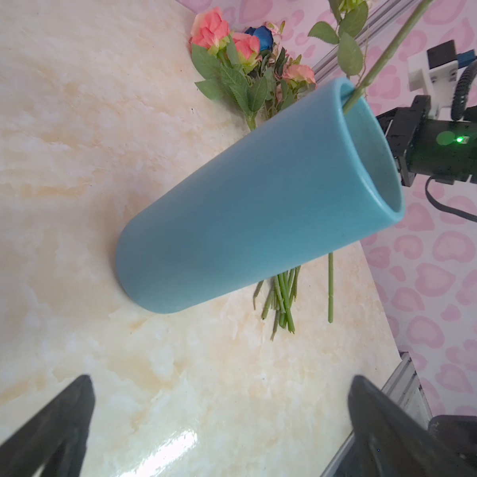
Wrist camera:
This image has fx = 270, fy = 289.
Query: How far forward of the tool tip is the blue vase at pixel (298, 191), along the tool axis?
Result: 5.7 cm
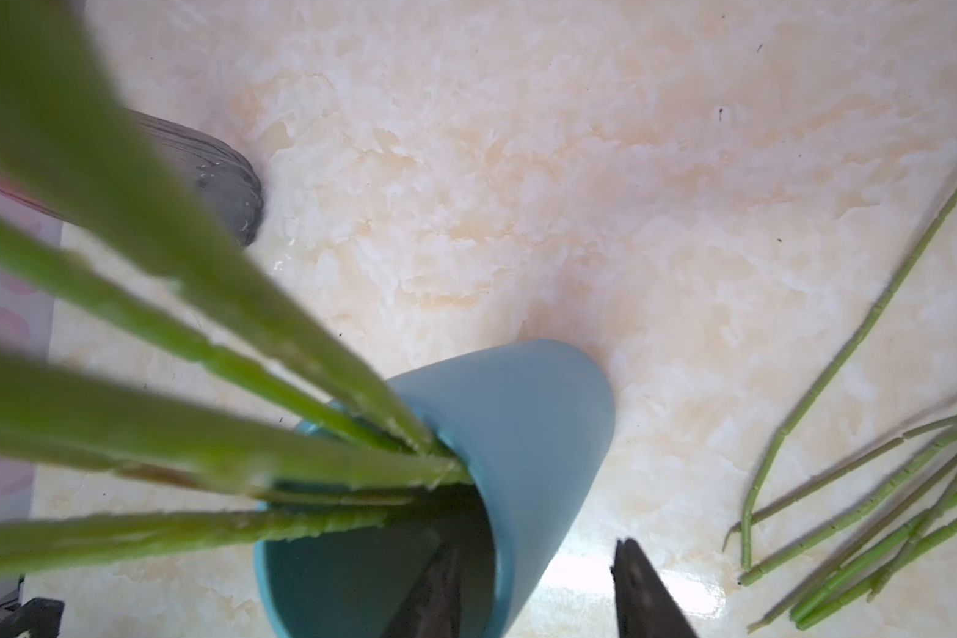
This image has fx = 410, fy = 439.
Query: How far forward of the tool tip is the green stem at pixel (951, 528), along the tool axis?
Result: 9.9 cm
